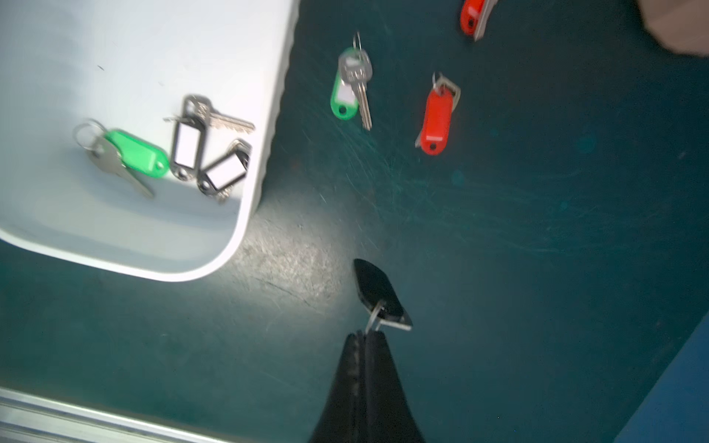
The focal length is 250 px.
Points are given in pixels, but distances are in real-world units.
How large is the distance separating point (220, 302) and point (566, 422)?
0.415 metres

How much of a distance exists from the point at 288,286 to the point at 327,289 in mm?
36

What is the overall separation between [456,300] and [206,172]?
0.827 feet

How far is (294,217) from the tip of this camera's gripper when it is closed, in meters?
0.144

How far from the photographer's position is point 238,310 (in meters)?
0.234

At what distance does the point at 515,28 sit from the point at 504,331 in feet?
0.854

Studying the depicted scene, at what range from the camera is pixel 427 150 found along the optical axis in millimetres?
211

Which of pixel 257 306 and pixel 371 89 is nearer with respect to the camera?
pixel 371 89

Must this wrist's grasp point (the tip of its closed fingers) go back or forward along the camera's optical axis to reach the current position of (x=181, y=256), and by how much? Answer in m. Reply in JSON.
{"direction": "forward", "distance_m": 0.077}

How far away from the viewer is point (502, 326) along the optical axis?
10.18 inches

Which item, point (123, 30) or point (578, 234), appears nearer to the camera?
point (123, 30)

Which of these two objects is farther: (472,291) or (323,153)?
(472,291)

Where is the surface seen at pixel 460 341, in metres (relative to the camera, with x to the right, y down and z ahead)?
(0.113, 0.122, 0.259)

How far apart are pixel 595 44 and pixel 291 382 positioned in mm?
394

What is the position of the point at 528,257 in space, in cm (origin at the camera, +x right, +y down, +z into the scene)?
(17.2, 3.7, 24.2)

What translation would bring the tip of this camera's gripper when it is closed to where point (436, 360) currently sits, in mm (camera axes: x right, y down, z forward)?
(84, 92, 168)

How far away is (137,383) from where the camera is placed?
9.62 inches

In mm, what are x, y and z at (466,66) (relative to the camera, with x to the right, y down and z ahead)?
(92, -112, 199)

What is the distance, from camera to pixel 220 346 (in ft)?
0.791

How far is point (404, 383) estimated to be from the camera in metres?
0.266

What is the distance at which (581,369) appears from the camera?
280 millimetres

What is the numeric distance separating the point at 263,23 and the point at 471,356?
34.1 centimetres

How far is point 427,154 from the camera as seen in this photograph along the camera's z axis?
0.697ft

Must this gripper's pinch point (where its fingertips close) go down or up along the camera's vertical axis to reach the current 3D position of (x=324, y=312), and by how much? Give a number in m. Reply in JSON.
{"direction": "down", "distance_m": 0.036}

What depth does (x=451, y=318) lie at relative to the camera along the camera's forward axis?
25.2 cm
